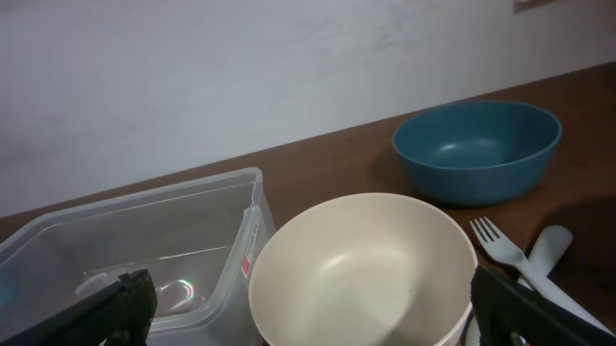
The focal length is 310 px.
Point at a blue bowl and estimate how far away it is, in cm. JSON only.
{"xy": [475, 145], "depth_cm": 42.5}
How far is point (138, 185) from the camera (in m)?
0.691
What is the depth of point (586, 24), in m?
0.541
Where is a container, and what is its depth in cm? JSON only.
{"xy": [187, 230], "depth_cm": 39.5}
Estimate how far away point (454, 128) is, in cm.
43.8
